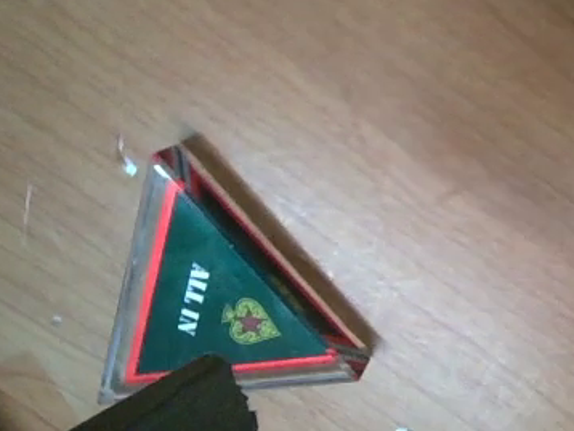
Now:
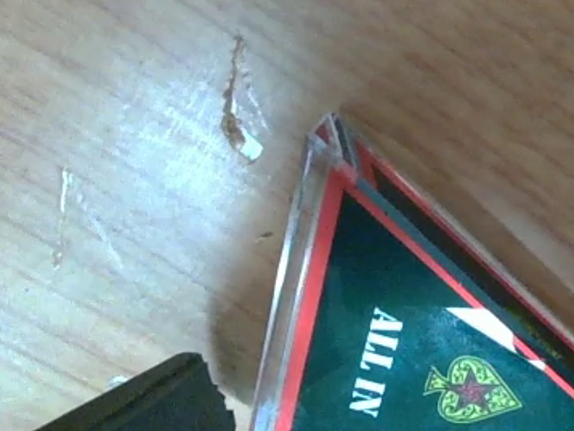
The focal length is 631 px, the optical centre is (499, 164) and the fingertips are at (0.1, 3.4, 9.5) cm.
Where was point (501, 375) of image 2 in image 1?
[267, 313]
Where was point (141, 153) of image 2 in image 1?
[71, 172]
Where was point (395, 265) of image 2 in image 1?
[204, 237]
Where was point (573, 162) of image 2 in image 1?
[307, 177]
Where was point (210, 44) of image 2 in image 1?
[107, 109]
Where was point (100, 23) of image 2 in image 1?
[48, 98]
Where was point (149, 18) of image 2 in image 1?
[75, 95]
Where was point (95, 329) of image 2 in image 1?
[43, 283]
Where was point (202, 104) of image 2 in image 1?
[104, 143]
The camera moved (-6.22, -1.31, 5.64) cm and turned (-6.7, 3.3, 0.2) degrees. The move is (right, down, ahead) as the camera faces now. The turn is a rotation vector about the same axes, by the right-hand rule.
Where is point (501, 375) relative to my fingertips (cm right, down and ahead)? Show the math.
Match in image 1: (267, 313)
Lens distortion: small
Without the rotation = (267, 313) rotated by (6.7, -3.3, -0.2) degrees = (231, 240)
Shift in x = 231 - 501 = -270 px
Pixels from centre = 231 - 499 = -268 px
Depth = (focal length × move right - pixels from centre × move ahead) / shift = (631 × (-6.22) - (-268) × 5.64) / (-270) = (-3924.82 - (-1511.52)) / (-270) = -2413.3 / (-270) = 8.9 cm
Right of the camera = (x - centre x) × depth / focal length = (501 - 499) × 8.9 / 631 = 0.0 cm
Down from the camera = (y - centre y) × depth / focal length = (375 - 164) × 8.9 / 631 = 3.0 cm
Offset = (right, down, depth) - fingertips = (0.0, 3.0, 8.9) - (0.1, 3.4, 9.5) = (-0.1, -0.4, -0.6) cm
Is that point where the fingertips would close? yes
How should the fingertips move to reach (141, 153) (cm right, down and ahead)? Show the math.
Match in image 1: (71, 172)
Lens distortion: small
Without the rotation = (71, 172) rotated by (6.7, -3.3, -0.2) degrees = (13, 98)
Shift in x = 13 - 141 = -128 px
Pixels from centre = 13 - 499 = -486 px
Depth = (focal length × move right - pixels from centre × move ahead) / shift = (631 × (-6.22) - (-486) × 5.64) / (-128) = (-3924.82 - (-2741.04)) / (-128) = -1183.78 / (-128) = 9.2 cm
Right of the camera = (x - centre x) × depth / focal length = (141 - 499) × 9.2 / 631 = -5.2 cm
Down from the camera = (y - centre y) × depth / focal length = (153 - 164) × 9.2 / 631 = -0.2 cm
Offset = (right, down, depth) - fingertips = (-5.2, -0.2, 9.2) - (0.1, 3.4, 9.5) = (-5.3, -3.6, -0.3) cm
Is that point where the fingertips would close? no
